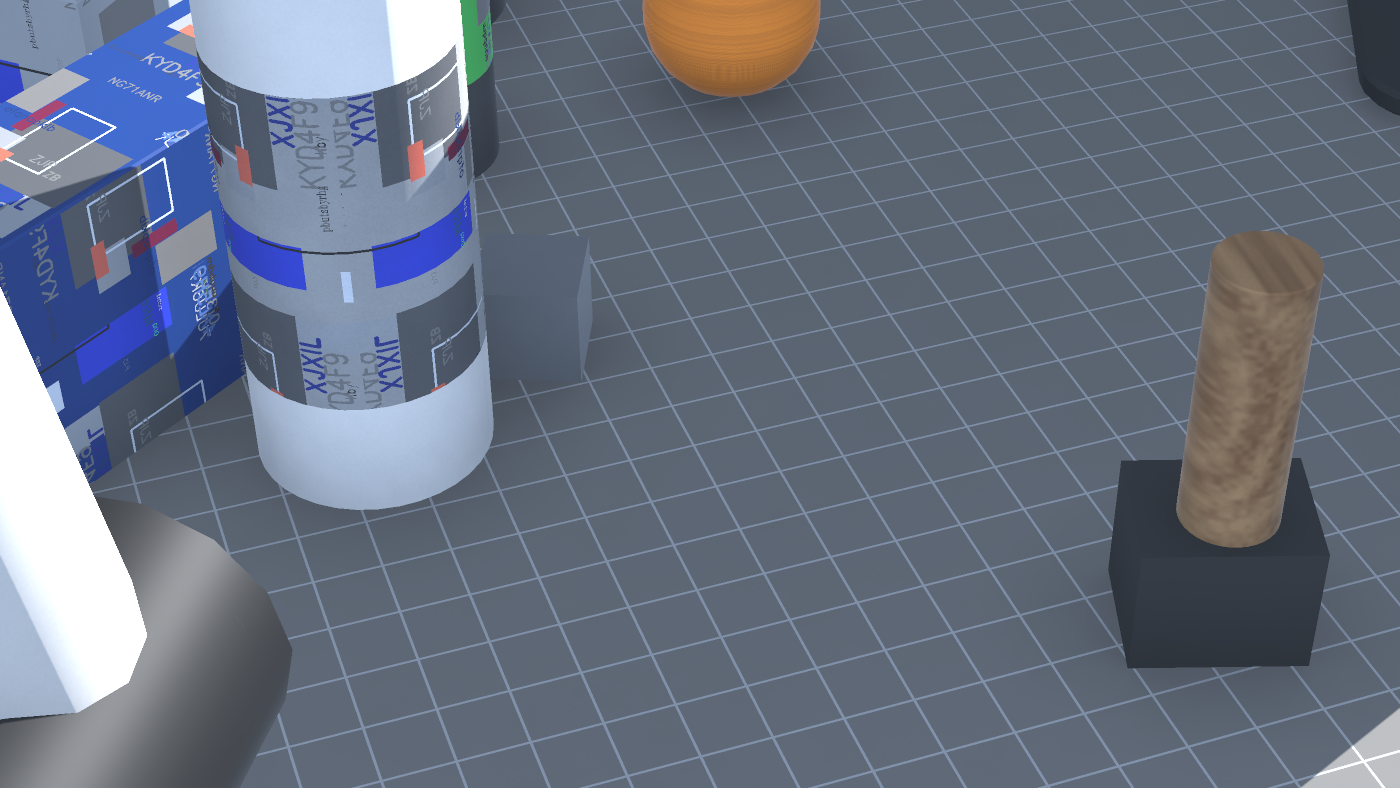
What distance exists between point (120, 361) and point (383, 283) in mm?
105

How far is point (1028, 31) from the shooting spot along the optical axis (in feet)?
3.341

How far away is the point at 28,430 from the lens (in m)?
0.453

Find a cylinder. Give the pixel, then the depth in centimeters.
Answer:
[1248, 386], 67.6 centimeters

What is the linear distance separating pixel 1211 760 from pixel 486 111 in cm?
37.5

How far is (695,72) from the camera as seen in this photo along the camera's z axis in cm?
95.6

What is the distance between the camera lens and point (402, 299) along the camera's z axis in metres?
0.749

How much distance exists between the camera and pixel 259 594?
0.517 m

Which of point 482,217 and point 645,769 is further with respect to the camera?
point 482,217

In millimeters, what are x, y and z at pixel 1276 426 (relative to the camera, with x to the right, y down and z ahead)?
(155, 9, 686)

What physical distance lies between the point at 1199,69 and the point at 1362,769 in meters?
0.371

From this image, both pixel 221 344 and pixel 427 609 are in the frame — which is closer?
pixel 427 609

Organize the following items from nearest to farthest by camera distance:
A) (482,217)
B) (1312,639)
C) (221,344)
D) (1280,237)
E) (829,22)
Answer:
(1280,237), (1312,639), (221,344), (482,217), (829,22)

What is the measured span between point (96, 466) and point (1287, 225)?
0.423 metres

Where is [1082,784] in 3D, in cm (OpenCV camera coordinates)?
(10.5, 10.8, 70.1)

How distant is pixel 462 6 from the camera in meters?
0.895

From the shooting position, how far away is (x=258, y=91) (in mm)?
704

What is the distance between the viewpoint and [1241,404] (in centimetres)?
68.0
